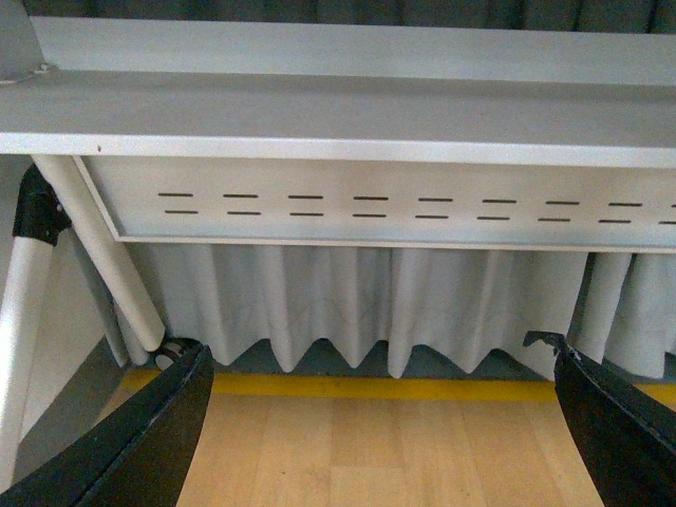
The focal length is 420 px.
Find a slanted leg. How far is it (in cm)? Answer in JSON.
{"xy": [100, 248], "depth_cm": 58.0}
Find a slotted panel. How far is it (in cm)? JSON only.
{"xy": [380, 206], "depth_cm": 58.1}
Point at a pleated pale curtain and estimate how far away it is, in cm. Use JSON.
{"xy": [349, 306], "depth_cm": 76.4}
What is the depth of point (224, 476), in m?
0.669
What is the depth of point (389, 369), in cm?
82.6
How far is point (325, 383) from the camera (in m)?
0.837
